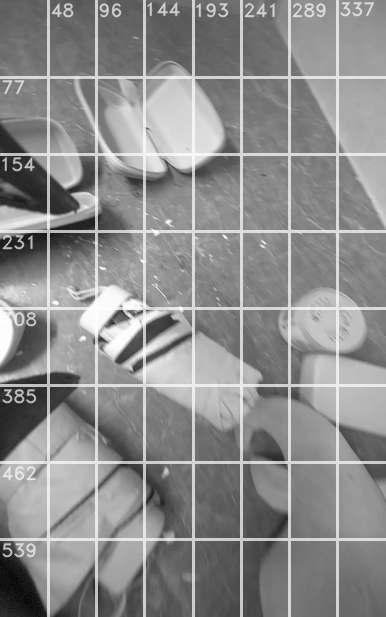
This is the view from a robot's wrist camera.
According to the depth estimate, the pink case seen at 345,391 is 221 mm from the camera.
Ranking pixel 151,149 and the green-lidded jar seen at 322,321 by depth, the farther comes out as pixel 151,149.
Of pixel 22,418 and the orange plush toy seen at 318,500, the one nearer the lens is pixel 22,418.
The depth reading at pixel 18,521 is 160 mm.
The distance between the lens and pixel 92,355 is 230 mm.
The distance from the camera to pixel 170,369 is 194 mm.
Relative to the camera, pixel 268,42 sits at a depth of 485 mm.
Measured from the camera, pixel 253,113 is 395 mm away.
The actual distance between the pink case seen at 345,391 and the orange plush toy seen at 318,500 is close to 99 mm.
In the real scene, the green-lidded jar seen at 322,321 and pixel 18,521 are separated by 289 mm, point to point.
